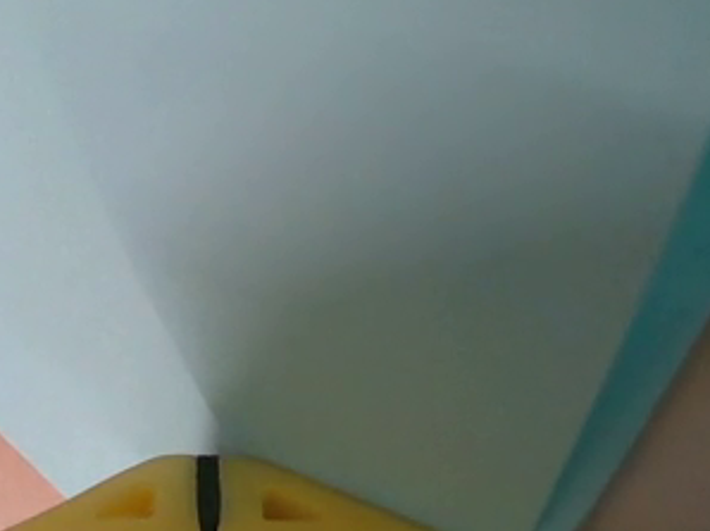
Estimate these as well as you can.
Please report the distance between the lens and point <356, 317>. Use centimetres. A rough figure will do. around 8 centimetres
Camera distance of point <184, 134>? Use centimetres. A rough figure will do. around 8 centimetres
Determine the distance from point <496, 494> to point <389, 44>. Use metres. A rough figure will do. around 0.04 metres
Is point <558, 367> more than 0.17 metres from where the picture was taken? no
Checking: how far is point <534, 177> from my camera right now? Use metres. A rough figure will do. around 0.07 metres
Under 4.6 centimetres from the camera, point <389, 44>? no
